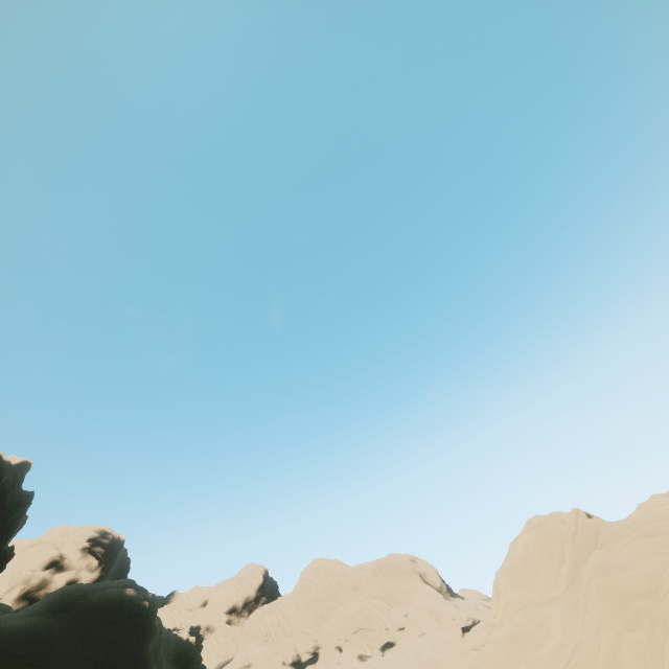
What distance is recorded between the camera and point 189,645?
46719mm

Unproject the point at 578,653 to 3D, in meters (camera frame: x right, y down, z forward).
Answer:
(10.51, 13.75, 14.40)

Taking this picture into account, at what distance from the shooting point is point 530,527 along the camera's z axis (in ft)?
72.3

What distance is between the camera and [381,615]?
209 feet

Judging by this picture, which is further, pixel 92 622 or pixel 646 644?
pixel 92 622

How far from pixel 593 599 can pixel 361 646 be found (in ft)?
213

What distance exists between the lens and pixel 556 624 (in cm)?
1631

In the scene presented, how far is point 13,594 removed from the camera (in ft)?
247

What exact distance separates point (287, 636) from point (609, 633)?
8094 centimetres

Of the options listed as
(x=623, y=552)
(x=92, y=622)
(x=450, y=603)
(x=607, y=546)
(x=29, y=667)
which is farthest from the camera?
(x=450, y=603)

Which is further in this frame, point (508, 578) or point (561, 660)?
point (508, 578)

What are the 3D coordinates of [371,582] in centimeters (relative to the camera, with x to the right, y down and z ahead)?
(813, 5437, 7325)

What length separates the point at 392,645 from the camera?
59844mm

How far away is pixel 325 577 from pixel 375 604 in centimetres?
1713

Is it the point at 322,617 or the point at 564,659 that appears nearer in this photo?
the point at 564,659

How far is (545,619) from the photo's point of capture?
669 inches

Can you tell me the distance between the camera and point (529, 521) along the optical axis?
22281 mm

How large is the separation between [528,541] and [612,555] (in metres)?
7.75

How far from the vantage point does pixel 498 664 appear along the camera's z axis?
60.0 feet

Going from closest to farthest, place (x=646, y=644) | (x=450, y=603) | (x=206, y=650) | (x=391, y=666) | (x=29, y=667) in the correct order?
(x=646, y=644)
(x=29, y=667)
(x=391, y=666)
(x=450, y=603)
(x=206, y=650)

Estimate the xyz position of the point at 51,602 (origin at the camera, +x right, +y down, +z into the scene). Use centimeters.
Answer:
(-2853, 2705, 3375)

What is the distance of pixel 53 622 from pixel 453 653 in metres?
34.9

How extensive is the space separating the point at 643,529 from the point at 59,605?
48.5m
